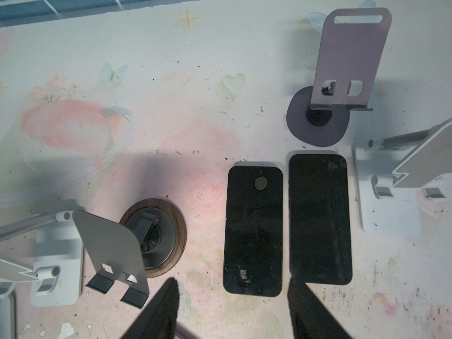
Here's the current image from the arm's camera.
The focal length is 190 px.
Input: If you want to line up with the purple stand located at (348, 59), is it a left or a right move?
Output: right
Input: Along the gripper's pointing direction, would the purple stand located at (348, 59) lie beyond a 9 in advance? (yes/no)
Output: no
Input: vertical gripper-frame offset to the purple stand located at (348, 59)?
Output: up: 3.9 in
